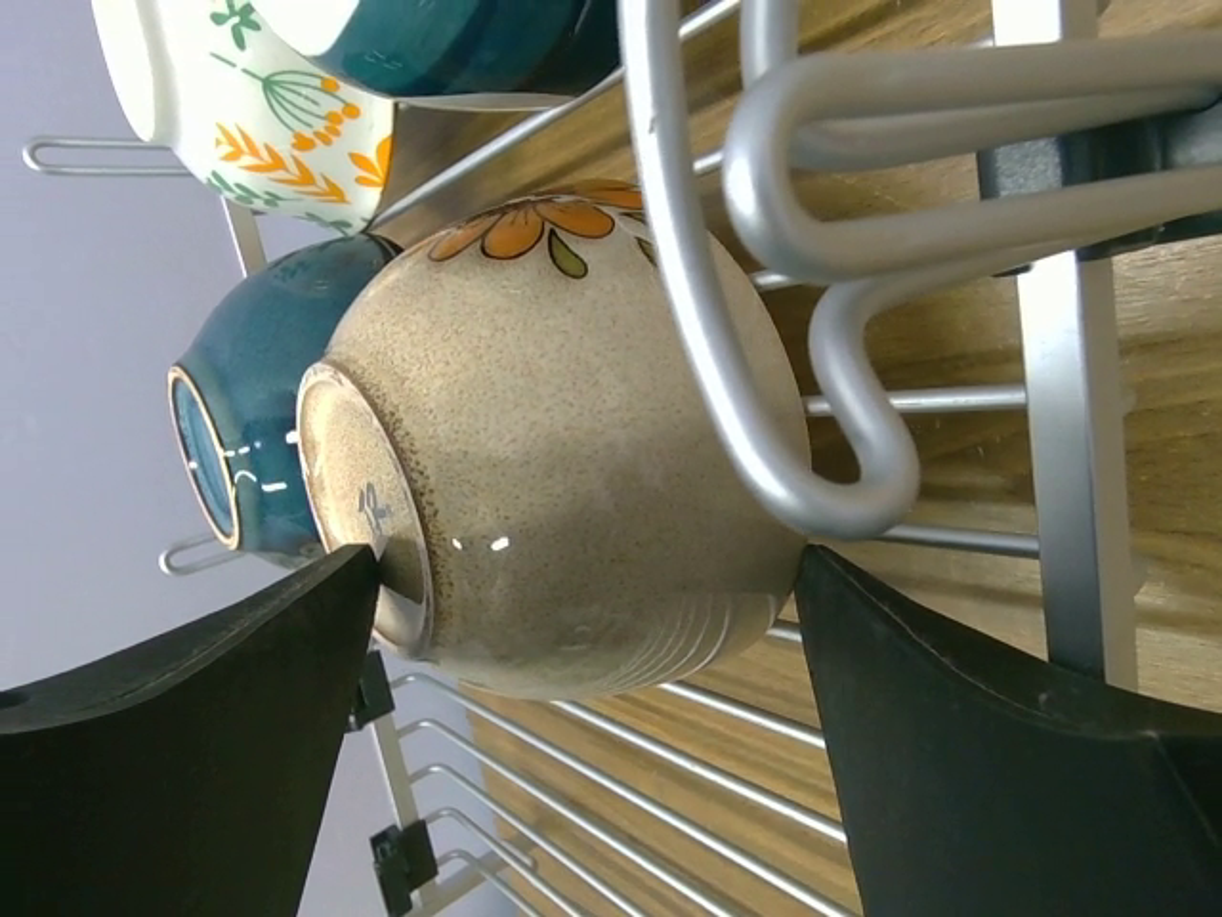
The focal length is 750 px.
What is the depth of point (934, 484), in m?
0.169
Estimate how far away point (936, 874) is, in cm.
8.5
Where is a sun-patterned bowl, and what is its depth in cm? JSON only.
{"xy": [506, 430], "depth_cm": 12.3}
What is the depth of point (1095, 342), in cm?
7.8
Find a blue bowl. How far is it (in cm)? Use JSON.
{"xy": [270, 329], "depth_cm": 21.6}
